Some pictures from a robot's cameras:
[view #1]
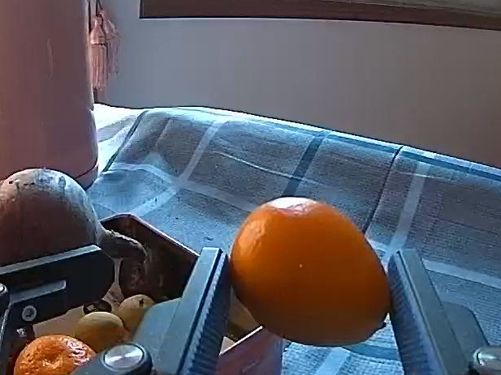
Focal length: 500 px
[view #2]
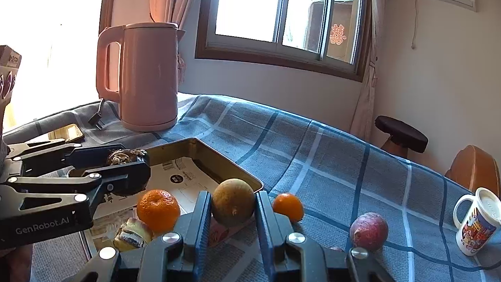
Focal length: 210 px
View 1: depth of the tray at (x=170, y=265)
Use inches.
12.0

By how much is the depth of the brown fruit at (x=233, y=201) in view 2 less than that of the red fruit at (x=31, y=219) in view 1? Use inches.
1.3

